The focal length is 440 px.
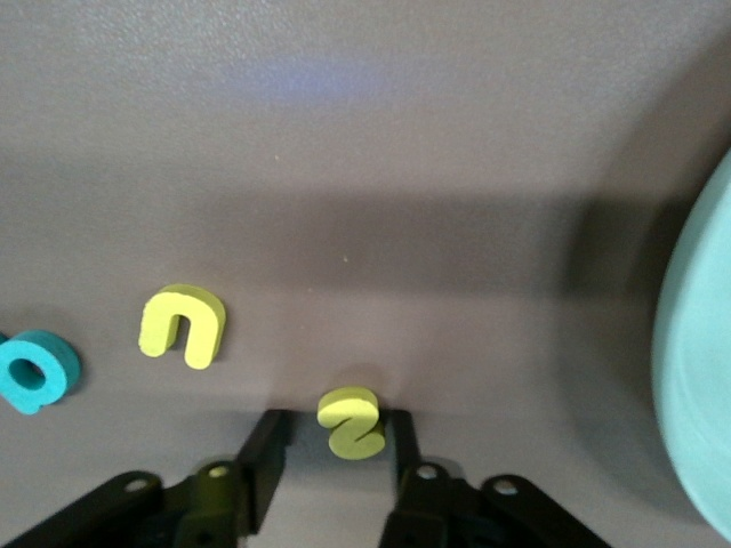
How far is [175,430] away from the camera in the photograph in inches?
6.13

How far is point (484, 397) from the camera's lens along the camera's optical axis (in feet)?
0.50

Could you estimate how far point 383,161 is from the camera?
0.418 ft

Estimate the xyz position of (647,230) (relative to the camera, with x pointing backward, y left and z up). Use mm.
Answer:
(-133, -85, 14)

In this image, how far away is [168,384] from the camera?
150mm

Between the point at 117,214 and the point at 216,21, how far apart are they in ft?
0.20

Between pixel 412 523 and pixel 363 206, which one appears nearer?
pixel 412 523

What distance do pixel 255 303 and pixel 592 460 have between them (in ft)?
0.43

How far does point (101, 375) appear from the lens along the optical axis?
14.9 cm

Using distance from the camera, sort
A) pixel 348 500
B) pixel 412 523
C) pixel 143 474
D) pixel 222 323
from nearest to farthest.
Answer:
pixel 412 523
pixel 143 474
pixel 222 323
pixel 348 500

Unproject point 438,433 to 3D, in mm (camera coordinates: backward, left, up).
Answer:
(-156, -25, -56)

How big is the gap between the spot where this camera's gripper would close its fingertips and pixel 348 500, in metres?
0.03

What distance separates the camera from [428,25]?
0.382 feet

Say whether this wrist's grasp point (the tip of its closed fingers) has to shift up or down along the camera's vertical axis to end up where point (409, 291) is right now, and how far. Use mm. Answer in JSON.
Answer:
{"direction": "up", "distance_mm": 55}

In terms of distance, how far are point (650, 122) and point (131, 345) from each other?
173 millimetres

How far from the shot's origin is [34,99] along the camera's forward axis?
0.12 m

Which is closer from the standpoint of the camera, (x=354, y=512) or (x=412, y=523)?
(x=412, y=523)

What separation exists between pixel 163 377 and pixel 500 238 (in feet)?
0.39

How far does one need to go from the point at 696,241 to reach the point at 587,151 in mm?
38

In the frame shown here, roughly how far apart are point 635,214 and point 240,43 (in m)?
0.12

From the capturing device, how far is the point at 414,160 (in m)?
0.13

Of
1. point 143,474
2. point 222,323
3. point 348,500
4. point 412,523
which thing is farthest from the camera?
point 348,500

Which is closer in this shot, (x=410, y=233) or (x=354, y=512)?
(x=410, y=233)

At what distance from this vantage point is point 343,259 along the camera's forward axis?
13.6 cm

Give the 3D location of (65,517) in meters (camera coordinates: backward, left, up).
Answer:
(-0.097, 0.067, -0.054)

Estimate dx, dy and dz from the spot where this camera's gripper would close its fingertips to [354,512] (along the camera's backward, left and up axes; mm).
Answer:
(-4, -6, -30)

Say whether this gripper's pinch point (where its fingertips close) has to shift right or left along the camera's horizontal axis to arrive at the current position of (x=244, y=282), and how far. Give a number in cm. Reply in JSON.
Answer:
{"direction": "left", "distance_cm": 2.8}
